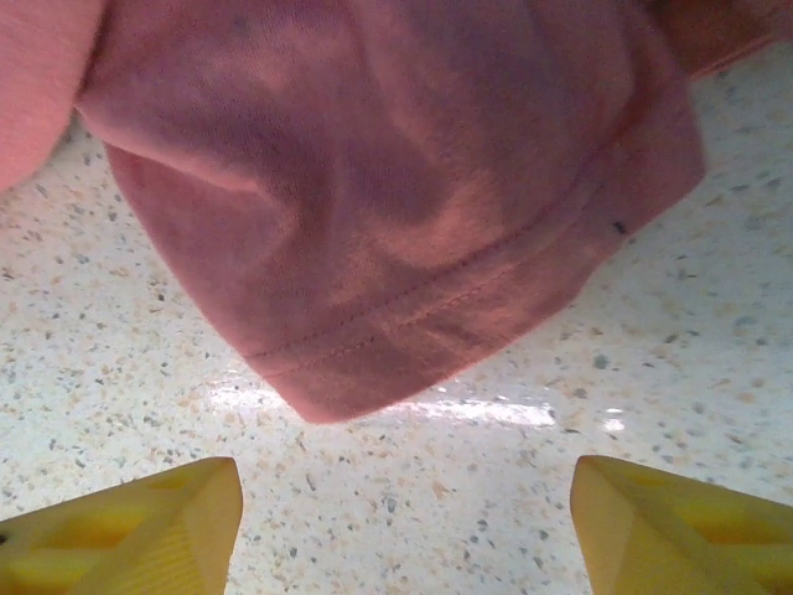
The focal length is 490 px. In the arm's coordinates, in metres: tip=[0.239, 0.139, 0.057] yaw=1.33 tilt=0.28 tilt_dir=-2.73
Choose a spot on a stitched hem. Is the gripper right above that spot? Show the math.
Stitched hem: pixel (397, 322)
Going straight down, the gripper lands at: (432, 387)
Offset right in the image ≈ -0.004 m
Offset up in the image ≈ 0.027 m
Image right, in the arm's axes = (cos(yaw), sin(yaw)) = (cos(1.33), sin(1.33)) = (0.238, 0.971)
Image up, in the arm's axes = (-sin(yaw), cos(yaw)) = (-0.971, 0.238)
Move = offset right * image right + offset up * image up = -0.004 * (0.238, 0.971) + 0.027 * (-0.971, 0.238) = (-0.027, 0.003) m
Goal = tip + move = (0.239, 0.139) + (-0.027, 0.003) = (0.212, 0.142) m
Distance to move = sqrt((-0.027)^2 + 0.003^2) = 0.027 m
Lined up (within 0.02 m)? 0.027 >= 0.02, so no
